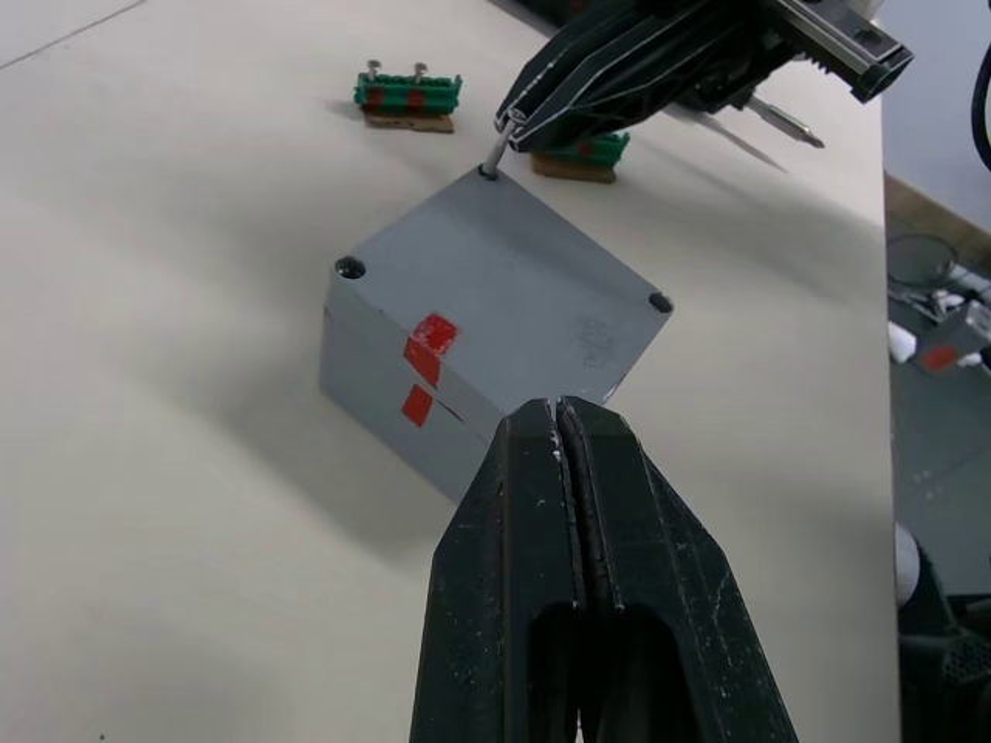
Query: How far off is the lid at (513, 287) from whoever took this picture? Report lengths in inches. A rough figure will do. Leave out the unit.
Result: 7
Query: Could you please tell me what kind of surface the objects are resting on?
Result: They are resting on a pale, off-white tabletop.
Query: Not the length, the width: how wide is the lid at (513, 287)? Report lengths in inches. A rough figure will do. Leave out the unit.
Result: 3
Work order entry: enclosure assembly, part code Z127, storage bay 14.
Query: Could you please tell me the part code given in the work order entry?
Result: The part code is Z127.
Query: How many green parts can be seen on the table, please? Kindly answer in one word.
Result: Two
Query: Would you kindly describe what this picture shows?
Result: A robot's black gripper is in the foreground while another black gripper holds a screw at the corner of a grey box with red marks, with green parts and a screwdriver-like tip behind it.
